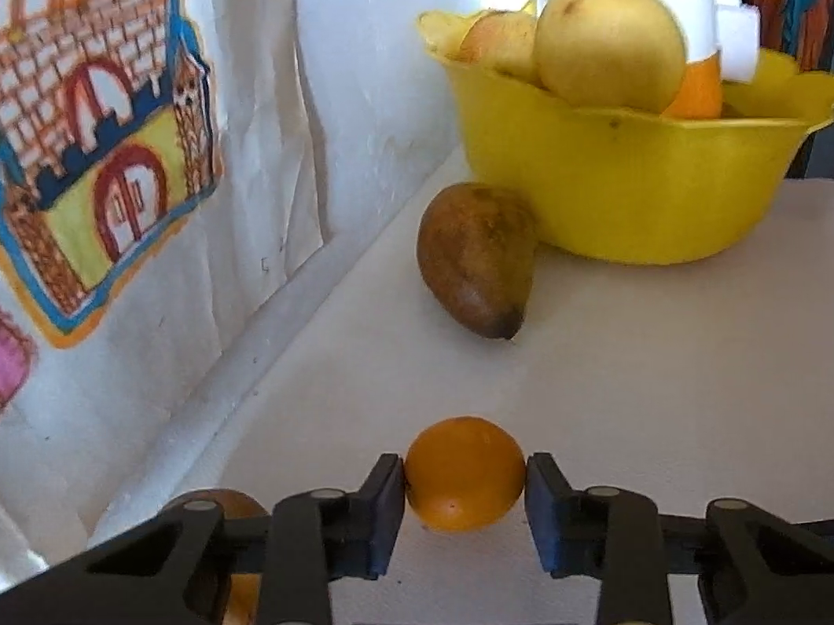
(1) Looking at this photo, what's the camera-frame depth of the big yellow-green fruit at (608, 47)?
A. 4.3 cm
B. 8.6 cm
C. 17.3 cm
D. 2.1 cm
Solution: C.
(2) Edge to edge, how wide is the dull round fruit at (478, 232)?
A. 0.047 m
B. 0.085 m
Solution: A.
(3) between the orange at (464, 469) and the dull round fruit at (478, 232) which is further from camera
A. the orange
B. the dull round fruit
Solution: B.
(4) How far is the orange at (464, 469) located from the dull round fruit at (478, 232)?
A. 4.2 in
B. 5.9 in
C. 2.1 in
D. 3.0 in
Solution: A.
